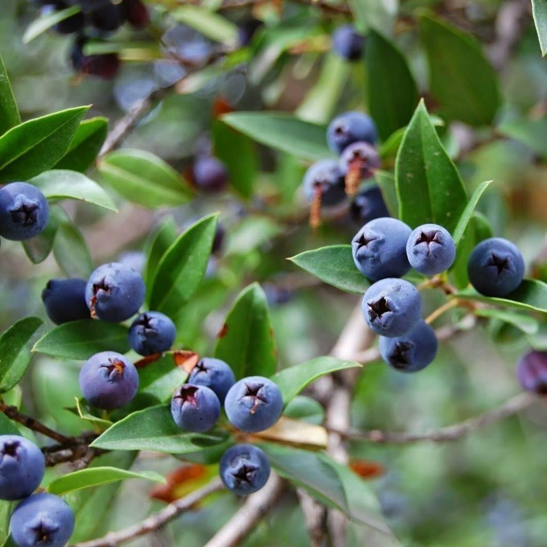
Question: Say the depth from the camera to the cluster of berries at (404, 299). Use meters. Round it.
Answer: 0.15

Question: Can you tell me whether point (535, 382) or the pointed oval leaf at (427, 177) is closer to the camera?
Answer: pointed oval leaf at (427, 177)

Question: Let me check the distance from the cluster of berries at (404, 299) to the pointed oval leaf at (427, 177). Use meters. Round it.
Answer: 0.03

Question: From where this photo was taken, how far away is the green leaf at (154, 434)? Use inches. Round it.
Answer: 6

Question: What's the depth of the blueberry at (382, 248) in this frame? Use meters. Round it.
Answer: 0.15

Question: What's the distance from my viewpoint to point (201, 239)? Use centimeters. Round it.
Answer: 18

